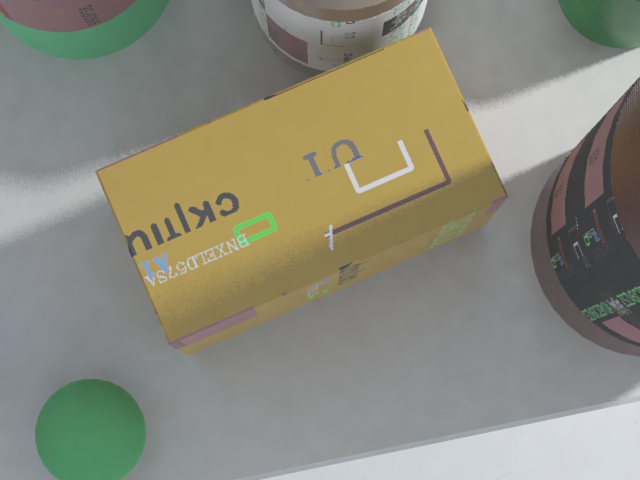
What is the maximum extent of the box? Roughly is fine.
about 5 inches

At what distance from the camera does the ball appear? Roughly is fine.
about 20 inches

